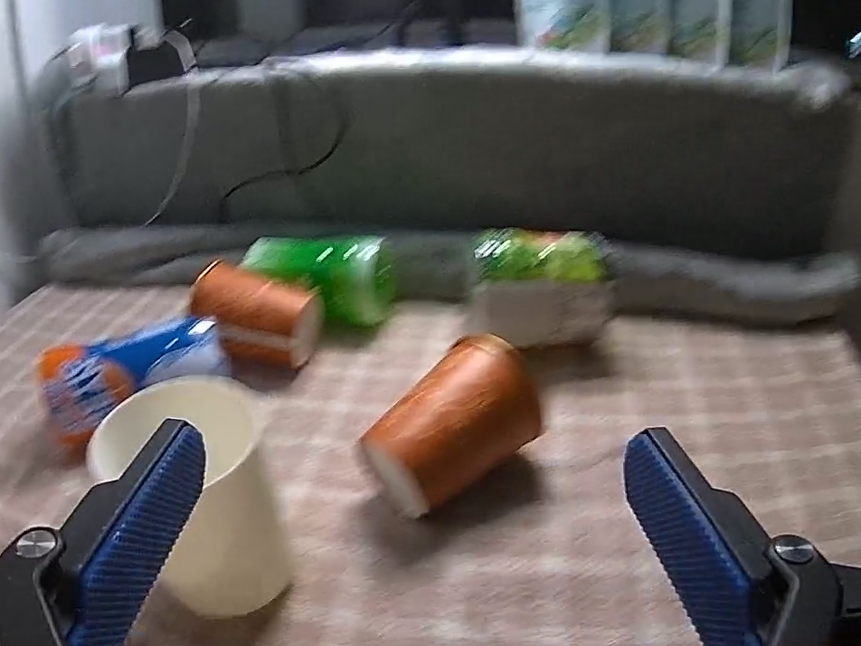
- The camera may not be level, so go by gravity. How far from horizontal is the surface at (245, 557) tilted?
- approximately 88°
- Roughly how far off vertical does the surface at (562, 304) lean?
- approximately 13°
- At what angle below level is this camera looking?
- approximately 32°
